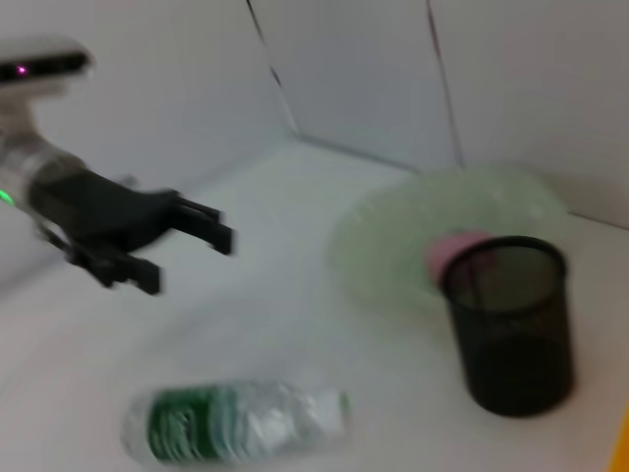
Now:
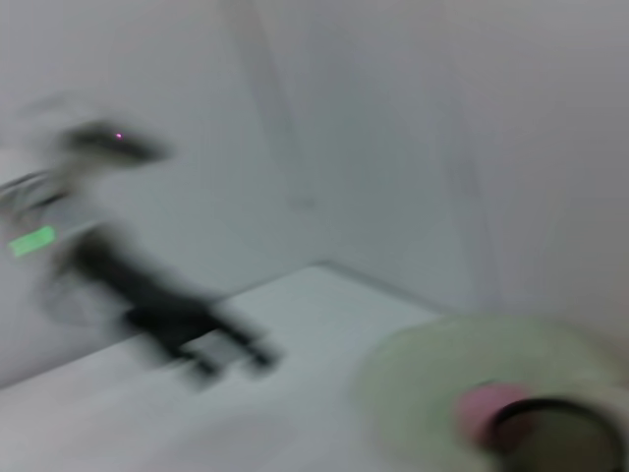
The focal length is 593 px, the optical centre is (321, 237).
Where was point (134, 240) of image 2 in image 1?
[77, 150]
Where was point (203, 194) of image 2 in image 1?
[138, 92]
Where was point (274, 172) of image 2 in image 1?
[207, 59]
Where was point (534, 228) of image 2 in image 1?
[464, 87]
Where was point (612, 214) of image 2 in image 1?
[533, 66]
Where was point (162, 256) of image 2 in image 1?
[109, 161]
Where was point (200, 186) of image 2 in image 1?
[132, 84]
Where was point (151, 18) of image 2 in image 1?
out of view
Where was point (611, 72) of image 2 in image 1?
out of view
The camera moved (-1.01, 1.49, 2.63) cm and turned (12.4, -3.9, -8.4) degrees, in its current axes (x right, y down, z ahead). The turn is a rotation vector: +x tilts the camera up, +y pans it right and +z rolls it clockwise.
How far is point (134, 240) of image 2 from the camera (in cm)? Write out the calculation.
Same point in image 1: (77, 150)
Lens distortion: small
Corrected for the turn = (77, 150) rotated by (-12.4, 3.9, 8.4) degrees = (131, 249)
Shift in y = 249 − 240 = 9 px, too small to triangulate
Depth ≈ 86.7 cm
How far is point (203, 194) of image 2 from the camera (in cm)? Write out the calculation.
Same point in image 1: (138, 92)
Lens distortion: small
Corrected for the turn = (138, 92) rotated by (-12.4, 3.9, 8.4) degrees = (199, 203)
Shift in y = 203 − 194 = 9 px, too small to triangulate
Depth ≈ 89.4 cm
